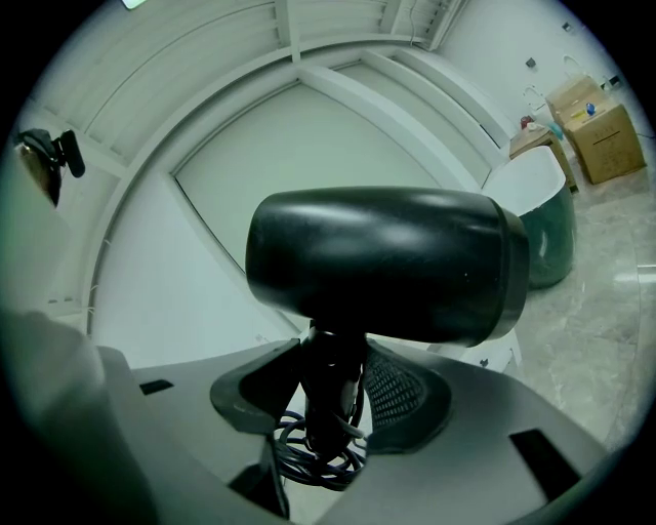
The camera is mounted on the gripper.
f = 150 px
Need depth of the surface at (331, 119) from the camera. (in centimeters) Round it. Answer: Somewhere near 105 cm.
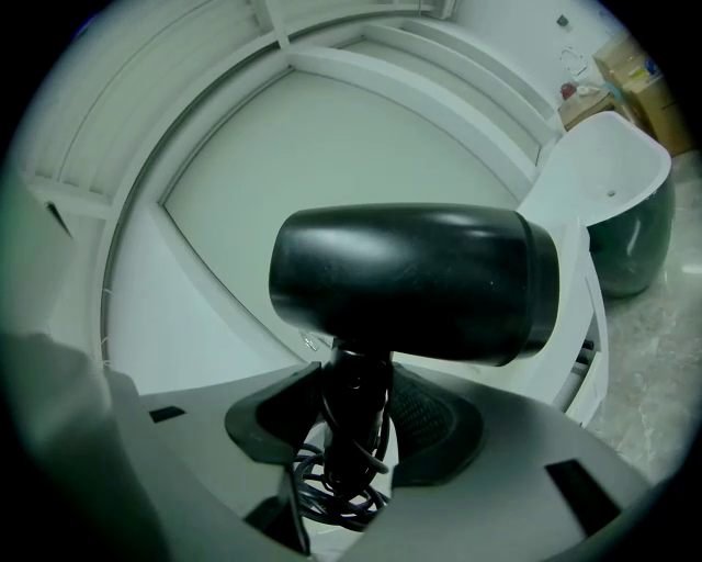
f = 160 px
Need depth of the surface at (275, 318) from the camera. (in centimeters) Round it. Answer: Somewhere near 74 cm.
